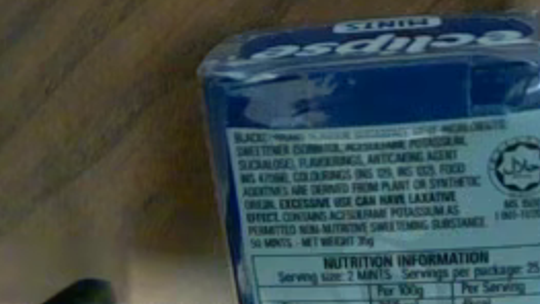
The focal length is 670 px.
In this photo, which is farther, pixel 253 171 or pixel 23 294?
pixel 23 294

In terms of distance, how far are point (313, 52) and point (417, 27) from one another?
0.046ft

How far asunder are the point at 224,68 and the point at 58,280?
0.186 ft

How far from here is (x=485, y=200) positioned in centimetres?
6.6

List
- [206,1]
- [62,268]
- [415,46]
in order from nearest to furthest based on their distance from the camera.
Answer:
[415,46] < [206,1] < [62,268]

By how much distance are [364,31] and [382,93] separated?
0.01 meters

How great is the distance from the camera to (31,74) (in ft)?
0.32

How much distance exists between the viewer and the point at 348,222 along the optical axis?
7.0 centimetres

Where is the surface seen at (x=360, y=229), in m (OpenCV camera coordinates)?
(0.010, 0.008, 0.070)

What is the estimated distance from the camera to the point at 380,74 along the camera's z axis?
6.3 centimetres

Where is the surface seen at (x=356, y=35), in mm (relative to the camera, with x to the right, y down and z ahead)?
(10, -13, 75)

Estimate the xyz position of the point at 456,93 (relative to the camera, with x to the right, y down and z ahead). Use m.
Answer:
(0.018, -0.006, 0.063)

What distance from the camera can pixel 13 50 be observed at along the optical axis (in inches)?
3.74

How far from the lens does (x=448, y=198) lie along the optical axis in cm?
6.7

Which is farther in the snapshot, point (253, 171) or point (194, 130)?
point (194, 130)

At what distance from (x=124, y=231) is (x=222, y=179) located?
0.121ft

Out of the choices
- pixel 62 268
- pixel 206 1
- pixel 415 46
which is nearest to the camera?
pixel 415 46

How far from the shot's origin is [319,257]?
0.07 m

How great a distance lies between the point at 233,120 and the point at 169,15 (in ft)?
0.09

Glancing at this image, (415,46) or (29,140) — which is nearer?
(415,46)

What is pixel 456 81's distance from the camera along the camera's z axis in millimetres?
62

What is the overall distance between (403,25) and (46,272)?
0.07 meters

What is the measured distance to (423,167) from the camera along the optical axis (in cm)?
6.6
